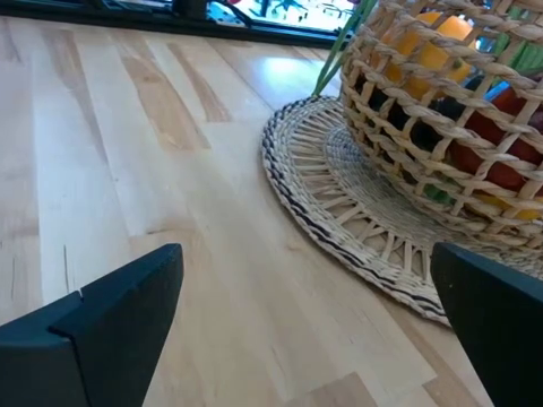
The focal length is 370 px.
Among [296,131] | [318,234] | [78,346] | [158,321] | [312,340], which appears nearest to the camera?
[78,346]

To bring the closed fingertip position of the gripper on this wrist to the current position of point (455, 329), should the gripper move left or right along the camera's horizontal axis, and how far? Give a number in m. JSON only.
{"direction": "right", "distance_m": 0.035}

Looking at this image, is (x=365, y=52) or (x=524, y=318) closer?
(x=524, y=318)

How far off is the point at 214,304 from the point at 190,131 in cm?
19.0

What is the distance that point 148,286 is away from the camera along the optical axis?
3.32 inches

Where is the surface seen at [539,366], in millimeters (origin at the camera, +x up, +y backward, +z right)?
(-32, -69, 52)

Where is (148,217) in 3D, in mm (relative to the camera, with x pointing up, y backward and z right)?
(-9, -241, -79)

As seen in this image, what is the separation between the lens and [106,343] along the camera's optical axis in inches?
2.69

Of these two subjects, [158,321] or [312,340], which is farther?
[312,340]

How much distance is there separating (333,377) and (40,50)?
438 millimetres

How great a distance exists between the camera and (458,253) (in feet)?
0.31

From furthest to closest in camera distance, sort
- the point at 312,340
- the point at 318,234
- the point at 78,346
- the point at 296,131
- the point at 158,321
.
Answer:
the point at 296,131 > the point at 318,234 > the point at 312,340 > the point at 158,321 > the point at 78,346

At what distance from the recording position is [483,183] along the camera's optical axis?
21.9 centimetres

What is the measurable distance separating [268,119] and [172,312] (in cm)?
32.5

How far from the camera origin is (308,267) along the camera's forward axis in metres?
0.24

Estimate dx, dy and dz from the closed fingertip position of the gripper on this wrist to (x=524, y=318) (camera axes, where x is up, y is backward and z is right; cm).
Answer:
(-0.4, 3.7, 3.8)

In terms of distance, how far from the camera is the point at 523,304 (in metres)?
0.07

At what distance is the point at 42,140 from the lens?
0.917 feet

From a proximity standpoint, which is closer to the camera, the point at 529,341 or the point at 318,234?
the point at 529,341

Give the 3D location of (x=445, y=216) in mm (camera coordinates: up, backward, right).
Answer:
(-10, -270, 130)

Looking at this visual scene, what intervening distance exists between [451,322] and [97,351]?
86 millimetres

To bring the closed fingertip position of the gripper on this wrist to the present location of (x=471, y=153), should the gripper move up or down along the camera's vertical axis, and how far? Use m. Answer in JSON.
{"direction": "up", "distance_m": 0.050}

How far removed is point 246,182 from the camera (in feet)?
0.97

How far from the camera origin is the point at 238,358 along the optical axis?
0.18m

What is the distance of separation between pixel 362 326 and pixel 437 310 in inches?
2.08

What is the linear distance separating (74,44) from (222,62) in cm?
17.9

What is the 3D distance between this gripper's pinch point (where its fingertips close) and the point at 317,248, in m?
0.15
